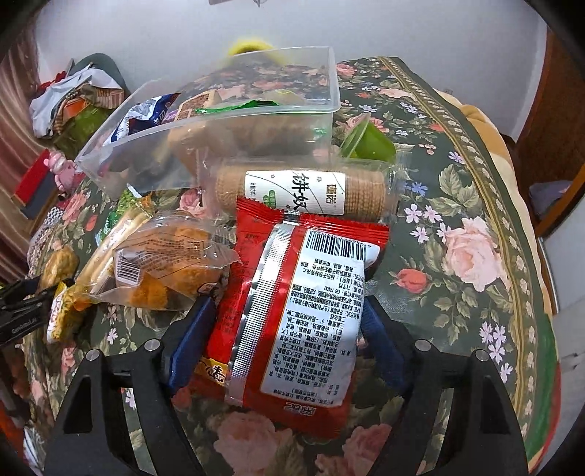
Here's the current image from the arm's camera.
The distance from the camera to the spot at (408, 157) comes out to 17.1 cm.
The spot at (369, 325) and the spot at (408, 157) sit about 15.6 cm from each other.
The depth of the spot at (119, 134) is 15.8 cm.
